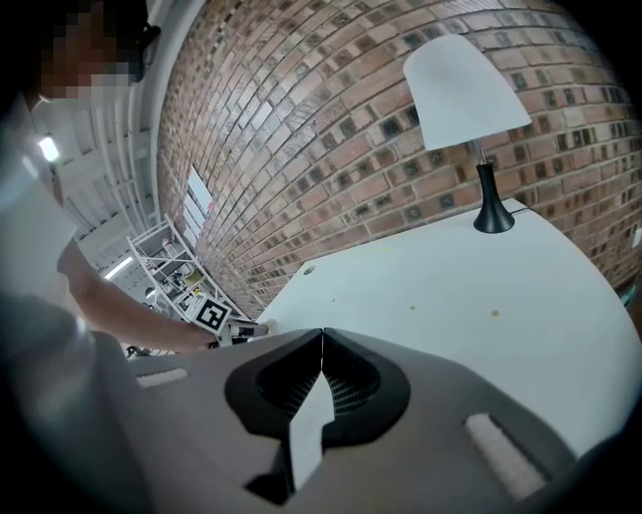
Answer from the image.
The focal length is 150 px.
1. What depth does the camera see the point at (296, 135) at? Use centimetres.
approximately 41.2 centimetres
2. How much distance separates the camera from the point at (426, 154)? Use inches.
approximately 11.8 inches
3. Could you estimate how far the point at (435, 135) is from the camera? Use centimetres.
approximately 17.8 centimetres
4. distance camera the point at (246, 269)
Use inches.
approximately 44.1 inches
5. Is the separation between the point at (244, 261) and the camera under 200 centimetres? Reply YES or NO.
YES
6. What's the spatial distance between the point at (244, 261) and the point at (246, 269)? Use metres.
approximately 0.097 metres
